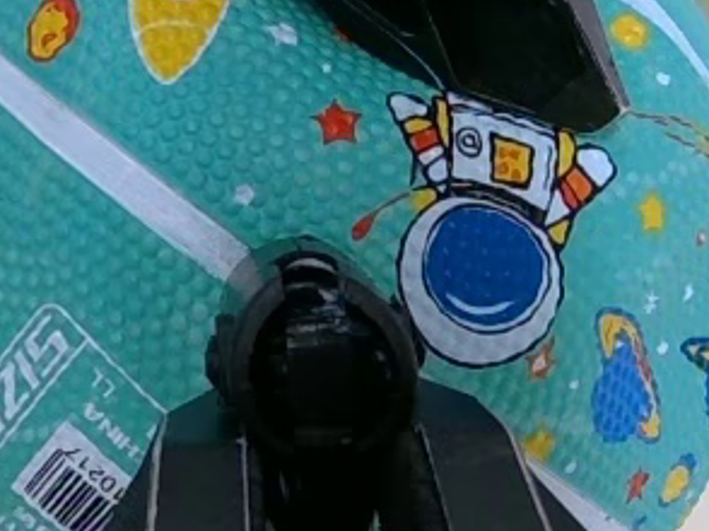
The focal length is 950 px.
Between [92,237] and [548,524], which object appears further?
[92,237]

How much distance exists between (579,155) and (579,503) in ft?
0.138

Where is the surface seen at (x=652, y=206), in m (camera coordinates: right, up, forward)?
(0.035, 0.007, 0.119)

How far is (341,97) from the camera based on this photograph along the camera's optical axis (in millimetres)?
106

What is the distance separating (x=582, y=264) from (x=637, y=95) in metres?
0.023

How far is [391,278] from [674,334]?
3.9cm

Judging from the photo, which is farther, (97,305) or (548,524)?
(97,305)

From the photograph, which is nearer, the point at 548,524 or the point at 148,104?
the point at 548,524

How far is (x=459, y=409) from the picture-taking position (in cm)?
8.6

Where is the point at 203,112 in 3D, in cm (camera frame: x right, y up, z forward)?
(-1.7, 1.7, 10.5)

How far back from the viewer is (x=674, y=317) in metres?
0.121

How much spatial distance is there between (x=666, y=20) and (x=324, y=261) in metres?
0.066

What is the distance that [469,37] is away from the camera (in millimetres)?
106

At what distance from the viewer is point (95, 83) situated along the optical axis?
0.107 metres

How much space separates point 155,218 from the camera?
0.103 meters

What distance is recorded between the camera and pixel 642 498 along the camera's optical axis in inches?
4.88

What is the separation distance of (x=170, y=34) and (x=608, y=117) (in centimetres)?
5.0

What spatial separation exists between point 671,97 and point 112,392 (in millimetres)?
77

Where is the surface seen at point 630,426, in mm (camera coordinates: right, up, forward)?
(33, -20, 119)

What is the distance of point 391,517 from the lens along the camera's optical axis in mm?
82

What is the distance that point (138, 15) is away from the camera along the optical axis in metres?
0.108
